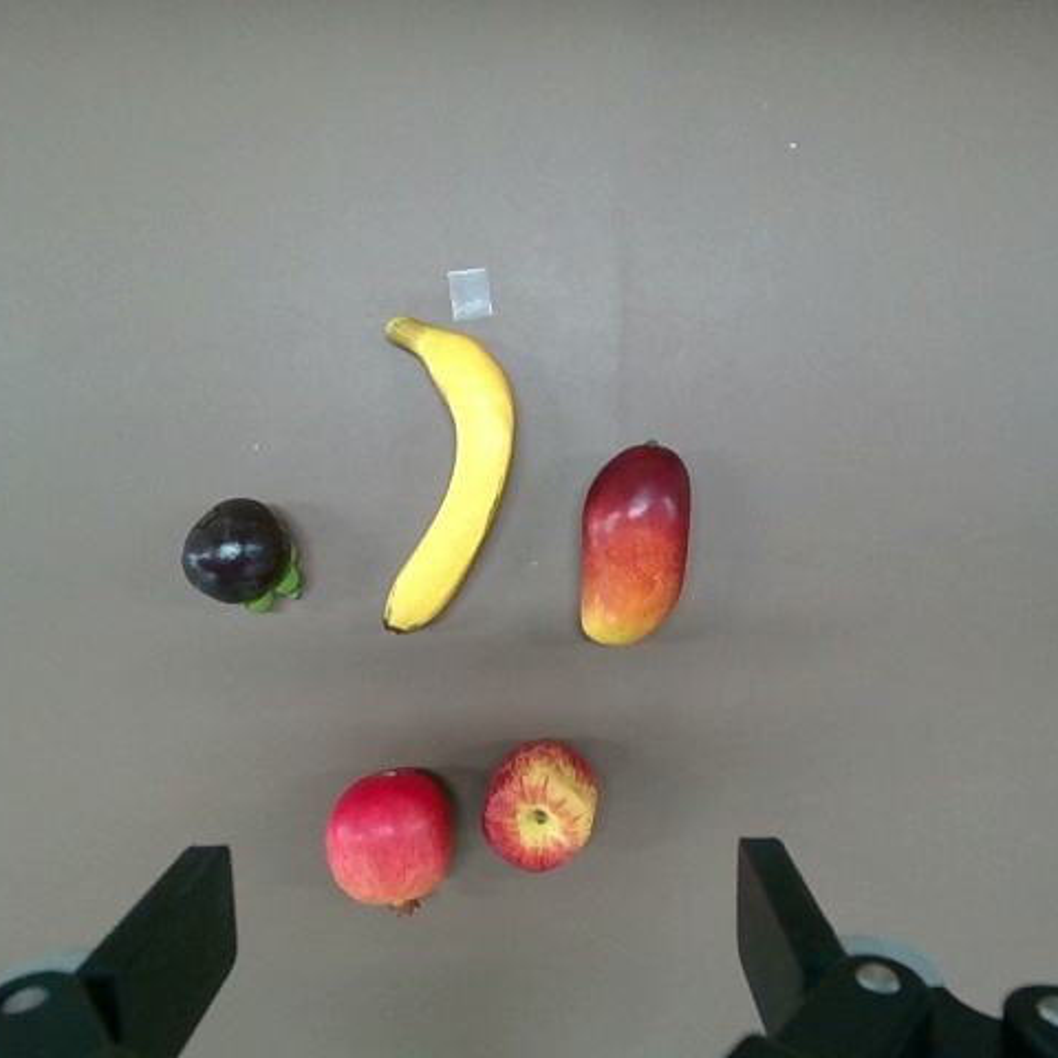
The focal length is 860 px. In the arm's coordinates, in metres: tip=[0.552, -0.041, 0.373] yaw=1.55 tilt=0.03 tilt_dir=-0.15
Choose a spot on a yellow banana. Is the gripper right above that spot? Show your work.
Yellow banana: pixel (466, 375)
Going straight down, the gripper lands at: (531, 565)
Offset right in the picture ≈ -0.036 m
Offset up in the picture ≈ 0.117 m
Picture right, in the arm's axes = (cos(yaw), sin(yaw)) = (cos(1.55), sin(1.55)) = (0.021, 1.000)
Picture up, in the arm's axes = (-sin(yaw), cos(yaw)) = (-1.000, 0.021)
Move = offset right × picture right + offset up × picture up = -0.036 × (0.021, 1.000) + 0.117 × (-1.000, 0.021) = (-0.118, -0.034) m
New position = tip + move = (0.552, -0.041) + (-0.118, -0.034) = (0.434, -0.075) m
Length of the move = √((-0.118)² + (-0.034)²) = 0.123 m
Lined up (within 0.02 m)? 0.123 ≥ 0.02, so no
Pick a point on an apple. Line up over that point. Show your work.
Apple: pixel (541, 805)
Going straight down, the gripper lands at: (531, 565)
Offset right in the picture ≈ 0.004 m
Offset up in the picture ≈ -0.133 m
Picture right, in the arm's axes = (cos(yaw), sin(yaw)) = (cos(1.55), sin(1.55)) = (0.021, 1.000)
Picture up, in the arm's axes = (-sin(yaw), cos(yaw)) = (-1.000, 0.021)
Move = offset right × picture right + offset up × picture up = 0.004 × (0.021, 1.000) + (-0.133) × (-1.000, 0.021) = (0.133, 0.001) m
New position = tip + move = (0.552, -0.041) + (0.133, 0.001) = (0.685, -0.040) m
Length of the move = √(0.133² + 0.001²) = 0.133 m
Lined up before the move (within 0.02 m)? 0.133 ≥ 0.02, so no
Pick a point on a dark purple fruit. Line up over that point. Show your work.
Dark purple fruit: pixel (241, 552)
Going straight down, the gripper lands at: (531, 565)
Offset right in the picture ≈ -0.165 m
Offset up in the picture ≈ 0.018 m
Picture right, in the arm's axes = (cos(yaw), sin(yaw)) = (cos(1.55), sin(1.55)) = (0.021, 1.000)
Picture up, in the arm's axes = (-sin(yaw), cos(yaw)) = (-1.000, 0.021)
Move = offset right × picture right + offset up × picture up = -0.165 × (0.021, 1.000) + 0.018 × (-1.000, 0.021) = (-0.021, -0.165) m
New position = tip + move = (0.552, -0.041) + (-0.021, -0.165) = (0.531, -0.206) m
Length of the move = √((-0.021)² + (-0.165)²) = 0.166 m
Lined up before the move (within 0.02 m)? 0.166 ≥ 0.02, so no
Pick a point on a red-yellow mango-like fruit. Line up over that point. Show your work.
Red-yellow mango-like fruit: pixel (638, 497)
Going straight down, the gripper lands at: (531, 565)
Offset right in the picture ≈ 0.061 m
Offset up in the picture ≈ 0.046 m
Picture right, in the arm's axes = (cos(yaw), sin(yaw)) = (cos(1.55), sin(1.55)) = (0.021, 1.000)
Picture up, in the arm's axes = (-sin(yaw), cos(yaw)) = (-1.000, 0.021)
Move = offset right × picture right + offset up × picture up = 0.061 × (0.021, 1.000) + 0.046 × (-1.000, 0.021) = (-0.045, 0.062) m
New position = tip + move = (0.552, -0.041) + (-0.045, 0.062) = (0.507, 0.021) m
Length of the move = √((-0.045)² + 0.062²) = 0.077 m
Lined up before the move (within 0.02 m)? 0.077 ≥ 0.02, so no
